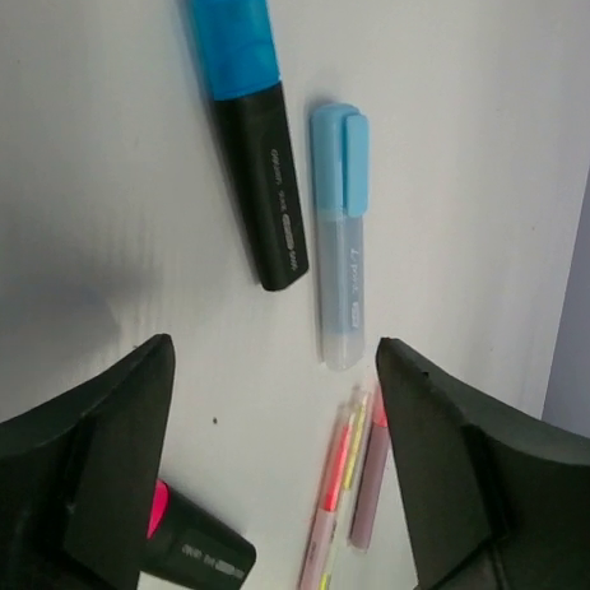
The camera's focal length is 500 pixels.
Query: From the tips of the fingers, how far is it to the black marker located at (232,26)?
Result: 10.0 centimetres
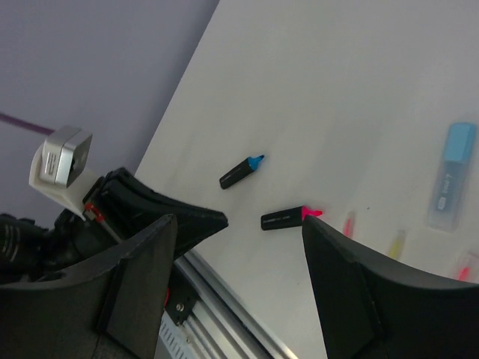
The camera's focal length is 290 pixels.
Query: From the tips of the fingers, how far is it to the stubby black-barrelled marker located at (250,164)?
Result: 33.5 centimetres
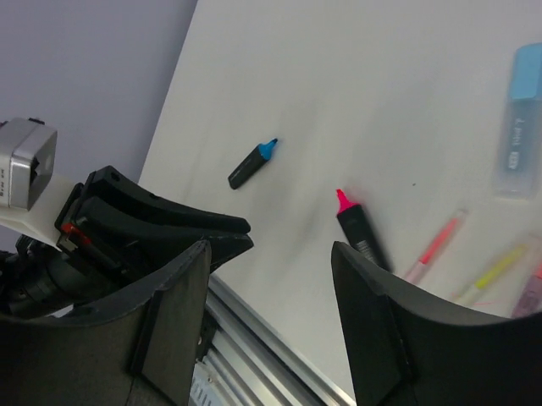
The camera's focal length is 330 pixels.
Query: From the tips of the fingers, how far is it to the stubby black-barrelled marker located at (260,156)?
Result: 29.2 centimetres
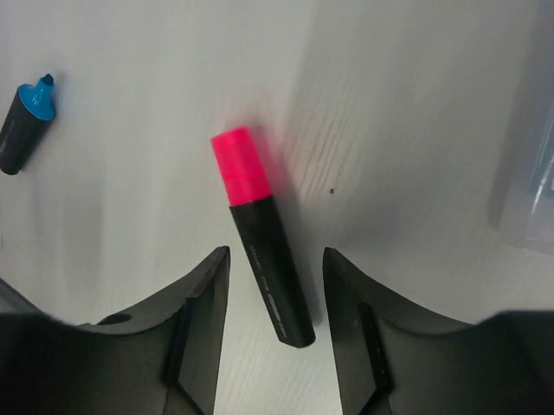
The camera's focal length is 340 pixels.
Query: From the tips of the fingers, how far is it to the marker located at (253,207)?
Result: 2.3 centimetres
